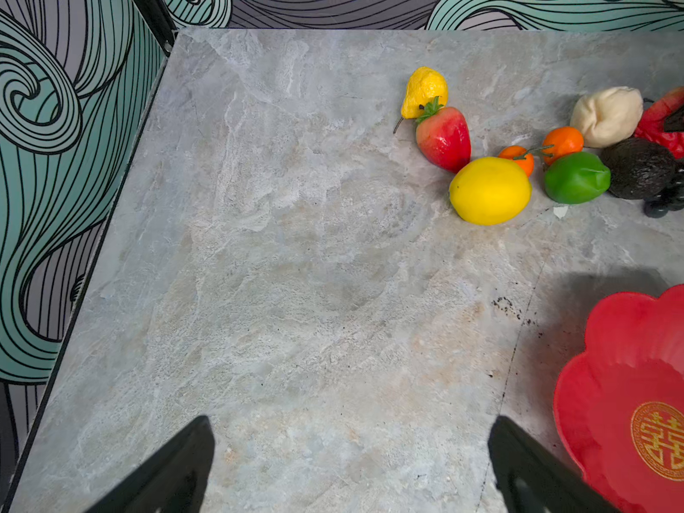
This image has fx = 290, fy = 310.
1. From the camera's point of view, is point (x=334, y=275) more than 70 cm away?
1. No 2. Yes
1
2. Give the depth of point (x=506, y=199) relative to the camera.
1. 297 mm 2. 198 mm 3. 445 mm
1
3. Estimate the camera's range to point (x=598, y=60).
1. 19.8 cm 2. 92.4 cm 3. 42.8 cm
3
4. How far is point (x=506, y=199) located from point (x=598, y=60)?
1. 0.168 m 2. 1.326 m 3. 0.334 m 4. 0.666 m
3
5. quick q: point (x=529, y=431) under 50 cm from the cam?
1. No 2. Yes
2
